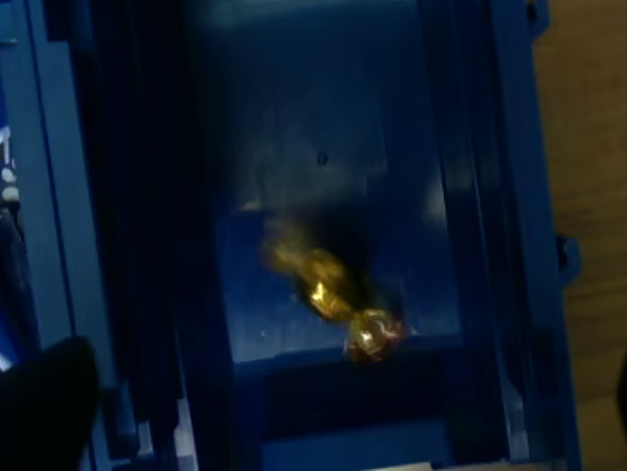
**Question:** After a 30 millimeters push forward along its pointing axis, is the end effector still shy of the gold-wrapped candy at (x=338, y=293)? Reply YES or NO.
**Answer:** YES.

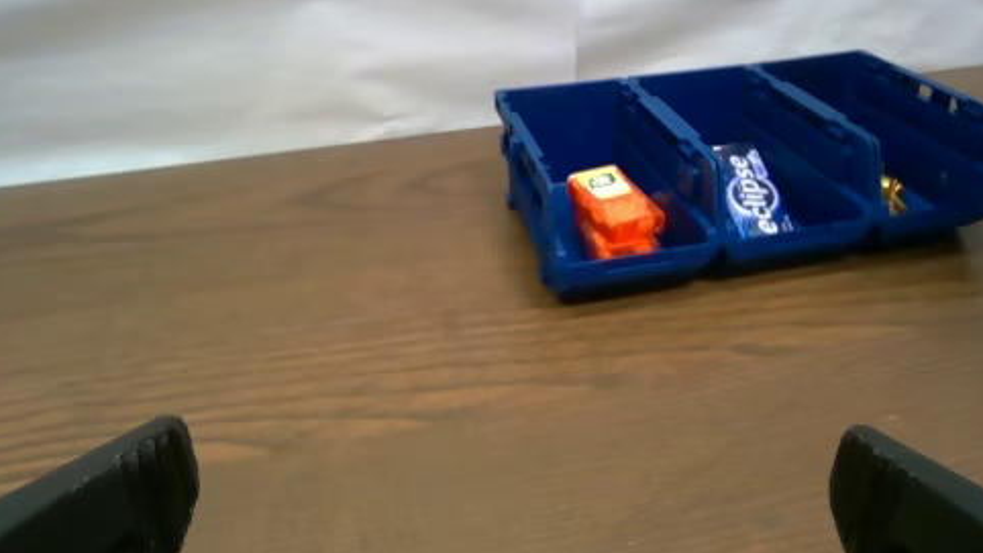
**Question:** After a 530 millimeters push forward along its pointing axis, is the end effector still shy of the blue tray at (x=824, y=149)? Reply YES or NO.
**Answer:** NO.

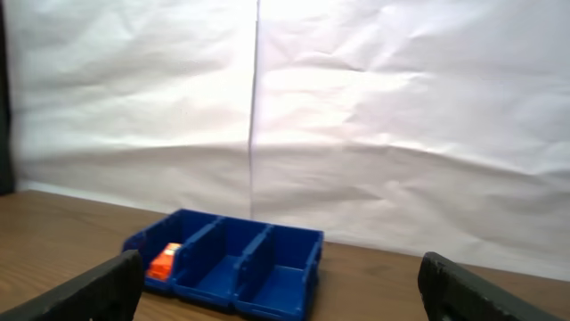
**Question:** After a 100 millimeters push forward along its pointing axis, is the end effector still shy of the blue three-compartment tray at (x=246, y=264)? Reply YES or NO.
**Answer:** YES.

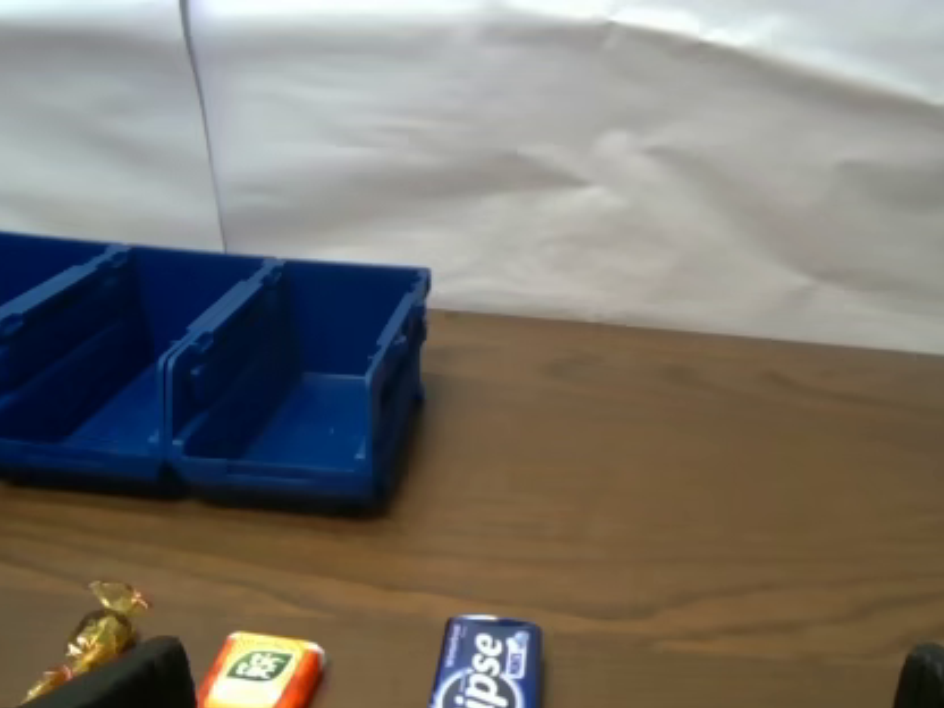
**Question:** After a 56 millimeters push forward along its pointing axis, is the end effector still shy of the orange box at (x=264, y=677)? Reply YES or NO.
**Answer:** YES.

